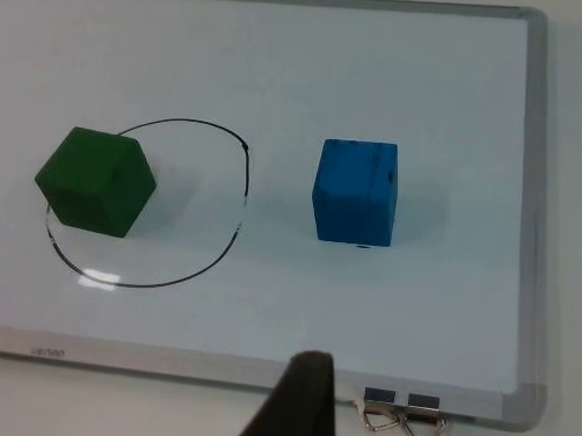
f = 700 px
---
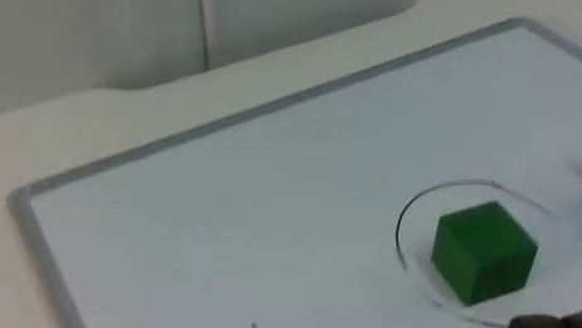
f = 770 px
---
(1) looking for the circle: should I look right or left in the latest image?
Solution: Right
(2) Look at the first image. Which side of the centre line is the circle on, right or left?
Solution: Left
